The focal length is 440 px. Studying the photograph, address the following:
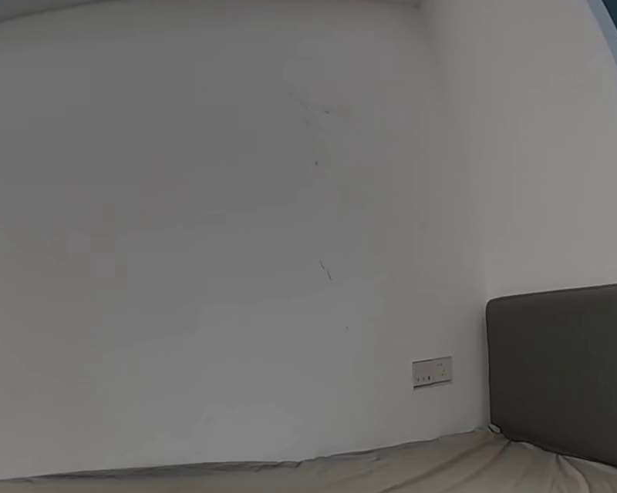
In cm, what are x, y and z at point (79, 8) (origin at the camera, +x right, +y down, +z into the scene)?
(-86.0, -105.0, 151.3)

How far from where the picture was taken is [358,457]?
1.39 meters

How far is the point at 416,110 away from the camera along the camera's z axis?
181.0cm

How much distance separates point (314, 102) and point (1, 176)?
1.20 metres

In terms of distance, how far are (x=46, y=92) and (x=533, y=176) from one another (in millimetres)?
1778

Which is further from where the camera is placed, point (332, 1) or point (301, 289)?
point (332, 1)

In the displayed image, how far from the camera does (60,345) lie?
4.115 feet

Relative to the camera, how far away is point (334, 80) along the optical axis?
1729 mm

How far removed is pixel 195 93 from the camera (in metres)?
1.56

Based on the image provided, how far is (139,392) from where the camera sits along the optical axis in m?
1.30

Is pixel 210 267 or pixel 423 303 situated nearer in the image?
pixel 210 267

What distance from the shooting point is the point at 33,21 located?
144.9 cm

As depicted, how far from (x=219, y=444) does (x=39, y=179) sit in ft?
3.71

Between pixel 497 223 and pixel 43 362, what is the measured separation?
174.7 centimetres

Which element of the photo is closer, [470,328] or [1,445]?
[1,445]

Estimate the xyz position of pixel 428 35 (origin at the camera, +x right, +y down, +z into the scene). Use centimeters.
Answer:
(60.5, -99.7, 193.5)

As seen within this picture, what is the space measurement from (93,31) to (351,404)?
1.74 metres

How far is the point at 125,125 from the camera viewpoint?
4.793 ft

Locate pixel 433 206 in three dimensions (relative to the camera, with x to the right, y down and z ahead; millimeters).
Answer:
(497, -166, 1734)

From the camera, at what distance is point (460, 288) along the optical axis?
67.09 inches

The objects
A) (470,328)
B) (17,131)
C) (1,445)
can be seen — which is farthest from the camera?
(470,328)

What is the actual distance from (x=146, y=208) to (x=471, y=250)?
126.1 cm

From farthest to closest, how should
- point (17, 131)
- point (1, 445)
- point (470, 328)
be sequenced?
point (470, 328), point (17, 131), point (1, 445)
